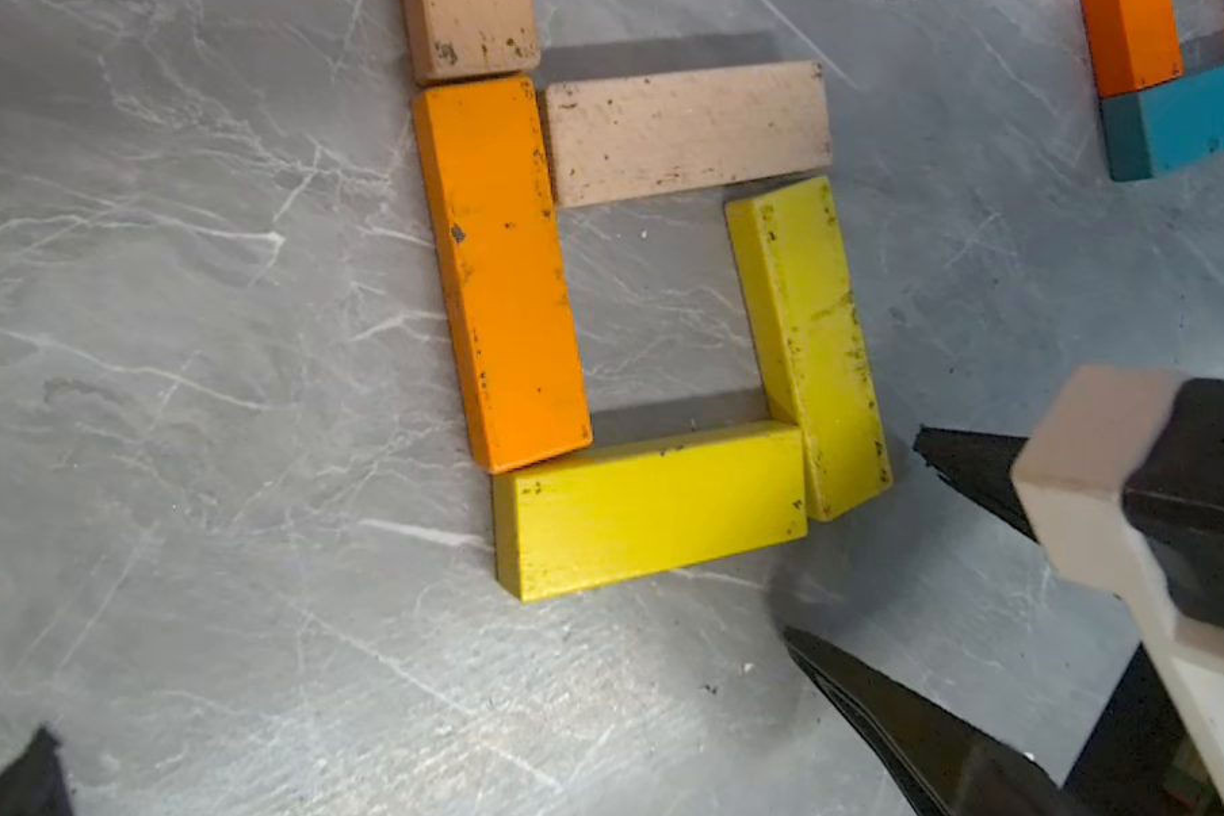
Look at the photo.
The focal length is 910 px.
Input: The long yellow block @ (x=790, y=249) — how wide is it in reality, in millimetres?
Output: ~32 millimetres.
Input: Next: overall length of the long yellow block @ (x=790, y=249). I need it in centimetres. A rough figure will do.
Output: ~9 centimetres.
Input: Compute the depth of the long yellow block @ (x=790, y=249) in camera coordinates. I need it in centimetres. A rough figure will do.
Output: ~25 centimetres.
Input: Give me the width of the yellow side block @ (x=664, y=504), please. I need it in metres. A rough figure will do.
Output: ~0.03 metres.
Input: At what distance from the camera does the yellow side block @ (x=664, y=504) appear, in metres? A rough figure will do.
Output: ~0.24 metres.
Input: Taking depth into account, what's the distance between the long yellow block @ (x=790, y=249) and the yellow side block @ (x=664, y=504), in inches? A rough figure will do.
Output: ~3 inches.
